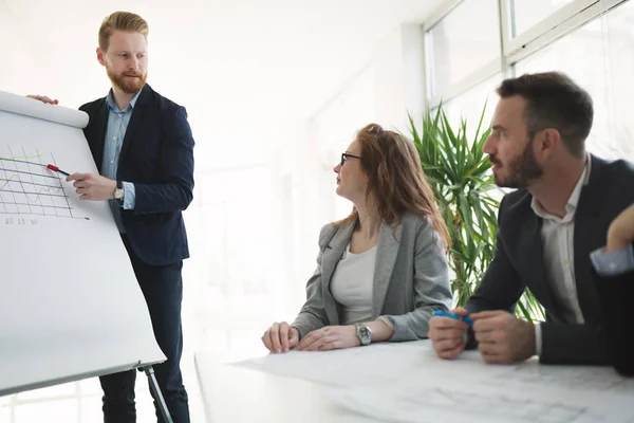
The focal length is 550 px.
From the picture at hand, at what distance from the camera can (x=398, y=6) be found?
4.90 metres

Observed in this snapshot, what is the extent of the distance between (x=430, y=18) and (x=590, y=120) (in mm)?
4290

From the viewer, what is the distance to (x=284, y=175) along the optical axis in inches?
440

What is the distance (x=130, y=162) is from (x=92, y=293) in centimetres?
52

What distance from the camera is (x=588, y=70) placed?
329 centimetres

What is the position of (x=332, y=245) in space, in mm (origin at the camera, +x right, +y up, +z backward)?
(51, -115, -1857)

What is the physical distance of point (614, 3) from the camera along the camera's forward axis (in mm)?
3076

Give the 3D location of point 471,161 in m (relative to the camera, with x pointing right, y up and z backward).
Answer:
(0.88, 0.29, -3.15)

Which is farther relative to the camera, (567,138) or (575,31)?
(575,31)

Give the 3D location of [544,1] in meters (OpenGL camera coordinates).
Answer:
(1.54, 1.42, -3.73)

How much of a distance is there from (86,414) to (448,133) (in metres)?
3.16

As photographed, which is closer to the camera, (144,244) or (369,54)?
(144,244)

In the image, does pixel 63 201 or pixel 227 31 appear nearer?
pixel 63 201

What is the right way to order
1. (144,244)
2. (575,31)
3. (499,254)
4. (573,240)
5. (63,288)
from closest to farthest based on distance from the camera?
(573,240), (499,254), (63,288), (144,244), (575,31)

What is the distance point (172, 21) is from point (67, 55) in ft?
4.67

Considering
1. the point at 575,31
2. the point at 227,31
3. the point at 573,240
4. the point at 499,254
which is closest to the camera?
the point at 573,240

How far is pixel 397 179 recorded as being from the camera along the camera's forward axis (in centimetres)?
185

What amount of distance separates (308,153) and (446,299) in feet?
24.2

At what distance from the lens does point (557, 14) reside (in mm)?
3527

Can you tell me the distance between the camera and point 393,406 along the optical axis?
69cm

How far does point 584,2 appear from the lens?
3.29 meters

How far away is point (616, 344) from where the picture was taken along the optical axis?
846 millimetres

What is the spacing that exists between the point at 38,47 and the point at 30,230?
4380 millimetres
